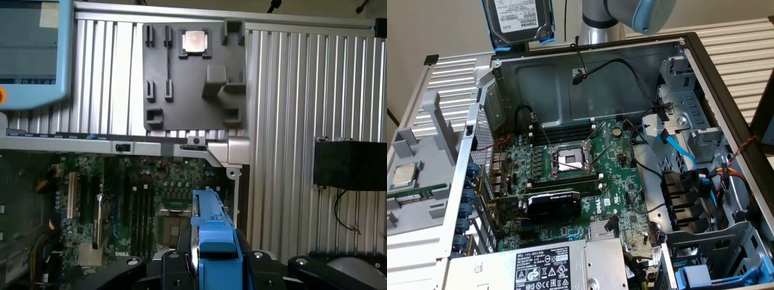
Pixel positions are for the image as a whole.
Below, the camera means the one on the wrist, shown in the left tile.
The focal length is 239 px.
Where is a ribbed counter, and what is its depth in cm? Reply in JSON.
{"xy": [291, 90], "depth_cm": 48.9}
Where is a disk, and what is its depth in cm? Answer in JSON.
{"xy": [211, 236], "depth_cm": 10.1}
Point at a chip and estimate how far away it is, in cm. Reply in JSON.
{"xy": [195, 42], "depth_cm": 46.3}
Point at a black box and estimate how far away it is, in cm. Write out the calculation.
Location: (351, 163)
Edge pixels: (350, 140), (350, 189)
Size in pixels = 189 - 140 = 49 px
Actual size ≈ 8.0 cm
Depth = focal length × actual size / size in pixels = 239 × 8.0 / 49 = 39.0 cm
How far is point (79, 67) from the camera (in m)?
0.477
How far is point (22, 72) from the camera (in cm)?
44.0
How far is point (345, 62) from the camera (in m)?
0.495
